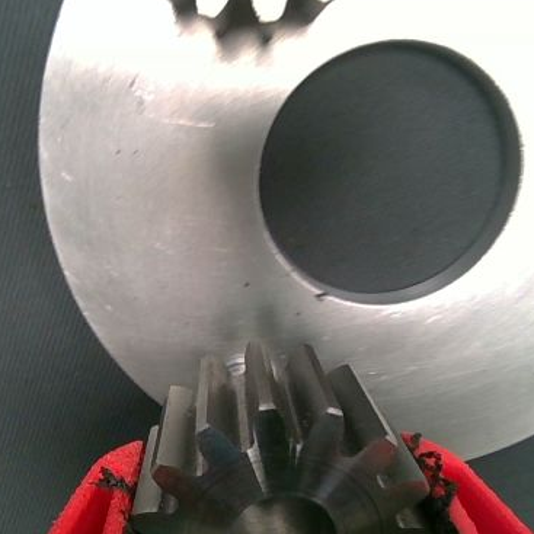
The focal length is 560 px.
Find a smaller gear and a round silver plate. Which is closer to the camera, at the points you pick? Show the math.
Smaller gear: pixel (281, 491), depth ≈ 7.5 cm
Round silver plate: pixel (159, 109), depth ≈ 10.5 cm
Comparison: 7.5 < 10.5
Closer: smaller gear
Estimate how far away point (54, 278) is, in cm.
12.5
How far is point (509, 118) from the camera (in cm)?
10.6
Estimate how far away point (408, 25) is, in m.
0.099
